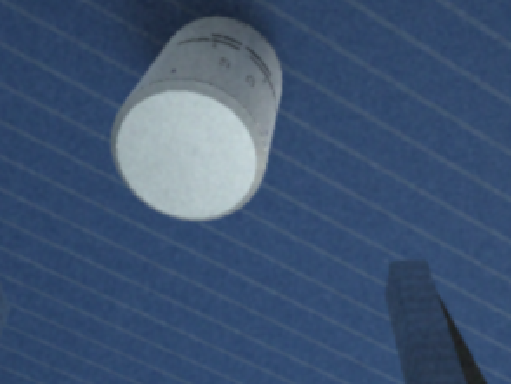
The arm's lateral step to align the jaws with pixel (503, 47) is 0.156 m to the right.
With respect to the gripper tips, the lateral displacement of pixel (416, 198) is 0.120 m to the right.
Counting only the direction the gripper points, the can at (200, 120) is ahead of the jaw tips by 0.170 m.
